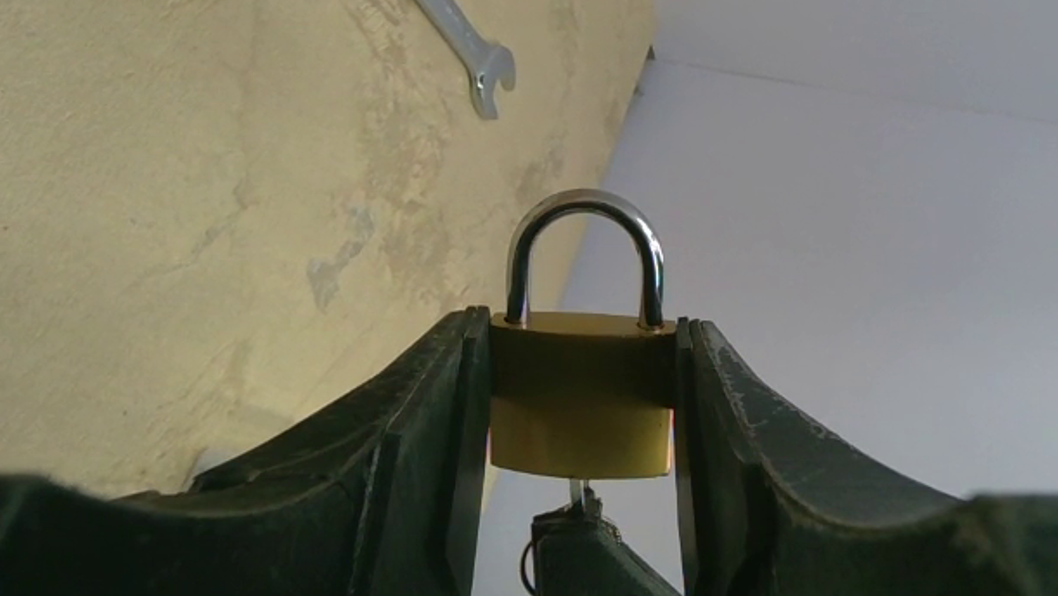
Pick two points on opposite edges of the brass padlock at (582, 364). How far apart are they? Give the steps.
Actual size ≈ 5.7 cm
Edges: (582, 189), (582, 479)
Apparent size = 479 − 189 = 290 px
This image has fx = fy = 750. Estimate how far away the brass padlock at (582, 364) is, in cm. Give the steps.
Distance from the camera = focal length × actual size ÷ apparent size = 750 × 5.7 ÷ 290 = 14.7 cm
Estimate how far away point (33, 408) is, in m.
0.242
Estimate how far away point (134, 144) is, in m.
0.256
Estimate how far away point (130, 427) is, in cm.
28.0
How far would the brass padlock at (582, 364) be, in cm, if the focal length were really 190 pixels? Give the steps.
Distance from the camera = focal length × actual size ÷ apparent size = 190 × 5.7 ÷ 290 = 3.7 cm
